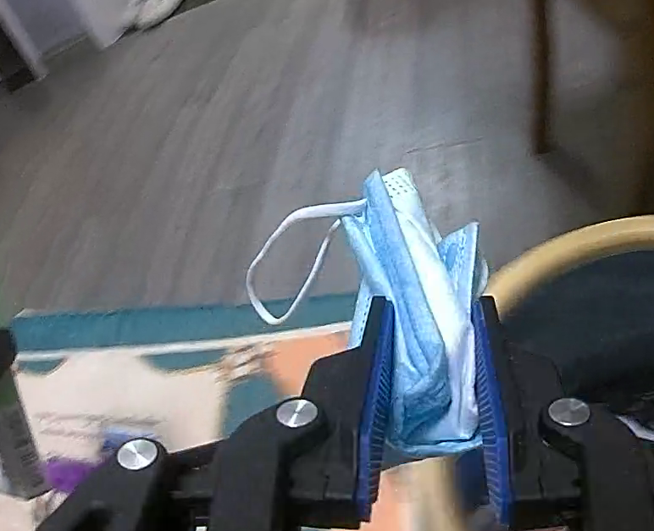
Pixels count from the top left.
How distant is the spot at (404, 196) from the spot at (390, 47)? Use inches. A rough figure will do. 37
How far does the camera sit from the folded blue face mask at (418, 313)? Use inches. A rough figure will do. 5
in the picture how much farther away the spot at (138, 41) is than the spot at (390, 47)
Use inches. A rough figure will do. 25
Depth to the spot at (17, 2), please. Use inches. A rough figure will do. 63
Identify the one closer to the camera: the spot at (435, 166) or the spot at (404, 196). spot at (404, 196)
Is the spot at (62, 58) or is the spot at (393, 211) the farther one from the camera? spot at (62, 58)
